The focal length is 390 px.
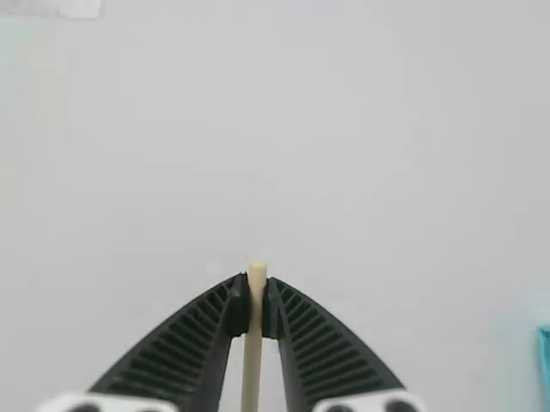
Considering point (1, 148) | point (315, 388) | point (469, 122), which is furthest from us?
point (469, 122)

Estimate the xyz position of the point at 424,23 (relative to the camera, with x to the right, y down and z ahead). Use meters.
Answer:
(0.090, -0.118, 0.250)

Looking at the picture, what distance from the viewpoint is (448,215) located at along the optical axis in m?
0.27

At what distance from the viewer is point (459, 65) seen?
25.9 cm

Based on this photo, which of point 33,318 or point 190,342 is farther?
point 33,318

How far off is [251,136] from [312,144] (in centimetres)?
4.0

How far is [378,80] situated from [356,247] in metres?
0.11

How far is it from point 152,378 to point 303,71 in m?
0.21

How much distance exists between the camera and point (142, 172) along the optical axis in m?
0.24

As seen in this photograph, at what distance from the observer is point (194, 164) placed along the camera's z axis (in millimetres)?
244

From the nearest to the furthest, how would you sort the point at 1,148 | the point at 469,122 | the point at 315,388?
the point at 315,388, the point at 1,148, the point at 469,122

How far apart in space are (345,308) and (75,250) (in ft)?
0.58

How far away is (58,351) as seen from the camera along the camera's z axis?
9.64 inches

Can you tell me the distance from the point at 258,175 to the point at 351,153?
0.06 metres

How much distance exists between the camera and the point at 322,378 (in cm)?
8.2

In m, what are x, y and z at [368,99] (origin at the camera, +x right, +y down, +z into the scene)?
(0.055, -0.070, 0.254)

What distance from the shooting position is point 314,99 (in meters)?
0.25

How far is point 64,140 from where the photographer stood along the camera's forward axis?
234 mm

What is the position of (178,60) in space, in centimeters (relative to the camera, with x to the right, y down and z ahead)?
(-6.5, -9.0, 23.9)

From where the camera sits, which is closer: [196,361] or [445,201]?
[196,361]

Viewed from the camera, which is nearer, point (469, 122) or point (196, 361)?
point (196, 361)

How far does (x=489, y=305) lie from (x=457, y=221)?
6.6 cm

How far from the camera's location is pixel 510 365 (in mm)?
280
